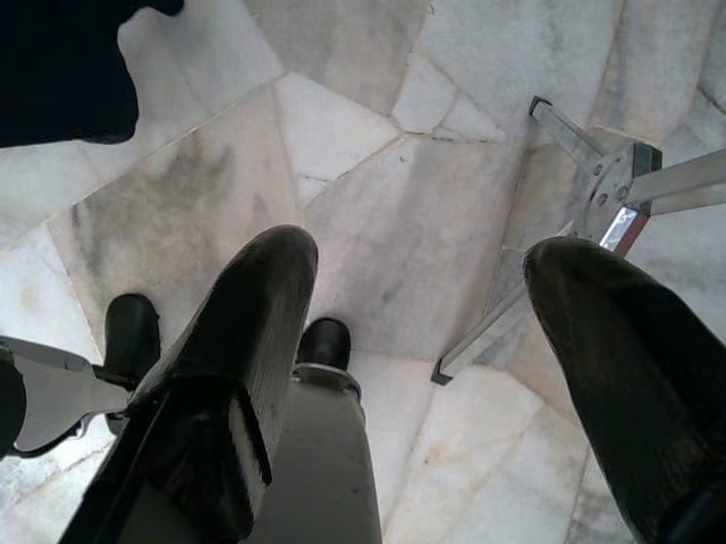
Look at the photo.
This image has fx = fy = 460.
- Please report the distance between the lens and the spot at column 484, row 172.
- About 63.6 cm
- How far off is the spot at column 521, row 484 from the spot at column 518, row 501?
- About 2.5 cm
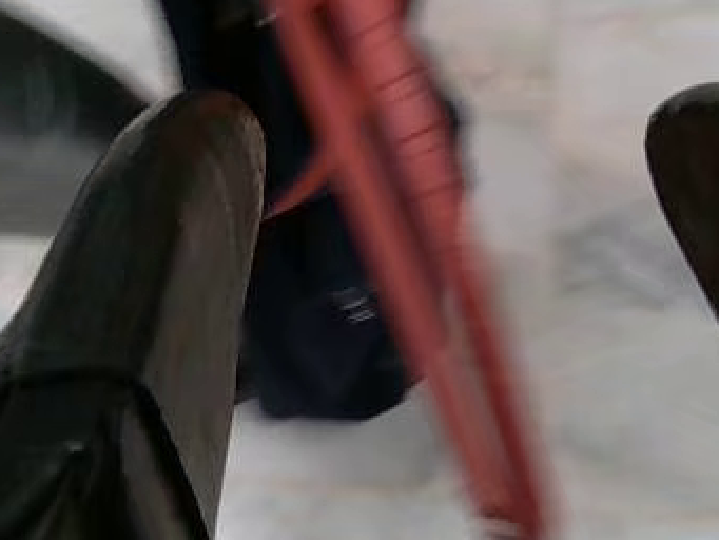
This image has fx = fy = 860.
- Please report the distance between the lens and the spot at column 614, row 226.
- About 86.5 cm
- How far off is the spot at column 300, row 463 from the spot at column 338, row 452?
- About 3.8 cm
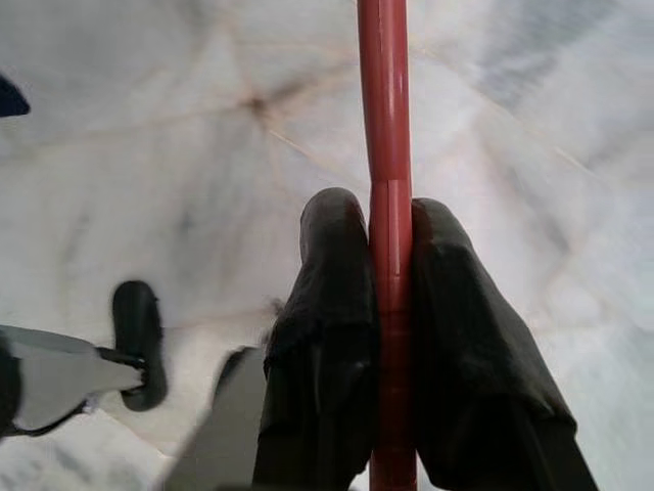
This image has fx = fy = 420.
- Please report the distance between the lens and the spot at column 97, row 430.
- About 63.4 cm
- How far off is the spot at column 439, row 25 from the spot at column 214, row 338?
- About 59.9 cm
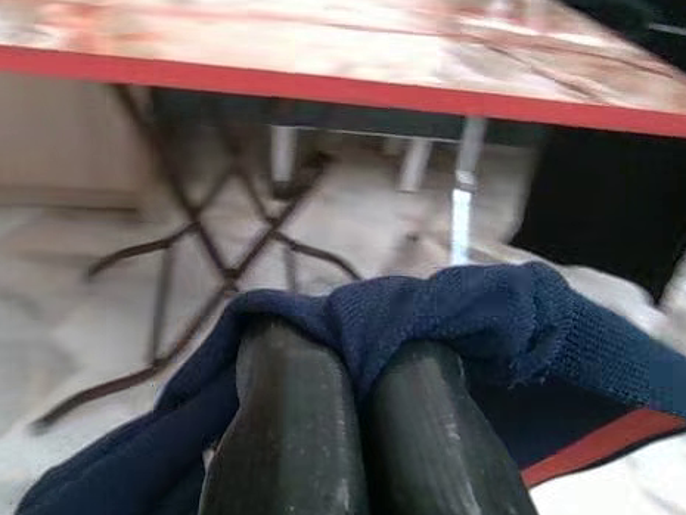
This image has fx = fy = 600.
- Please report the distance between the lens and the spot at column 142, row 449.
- About 10.5 cm
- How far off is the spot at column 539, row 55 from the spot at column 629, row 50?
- About 10.6 cm
